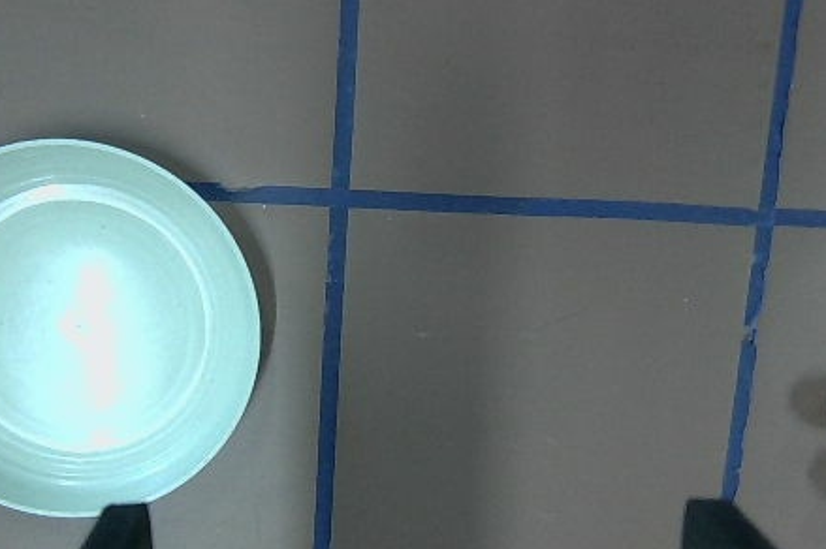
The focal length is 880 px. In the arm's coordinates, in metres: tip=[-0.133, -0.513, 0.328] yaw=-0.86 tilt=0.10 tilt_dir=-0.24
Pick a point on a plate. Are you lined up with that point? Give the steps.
Plate: at (64, 328)
Going straight down, the gripper lands at: (337, 292)
Offset right in the picture ≈ -0.145 m
Offset up in the picture ≈ -0.015 m
Picture right, in the arm's axes = (cos(yaw), sin(yaw)) = (cos(-0.86), sin(-0.86)) = (0.652, -0.758)
Picture up, in the arm's axes = (-sin(yaw), cos(yaw)) = (0.758, 0.652)
Move = offset right · picture right + offset up · picture up = -0.145 · (0.652, -0.758) + (-0.015) · (0.758, 0.652) = (-0.106, 0.100) m
New position = tip + move = (-0.133, -0.513) + (-0.106, 0.100) = (-0.239, -0.413) m
Length of the move = √((-0.106)² + 0.100²) = 0.146 m
Lined up (within 0.02 m)? 0.146 ≥ 0.02, so no
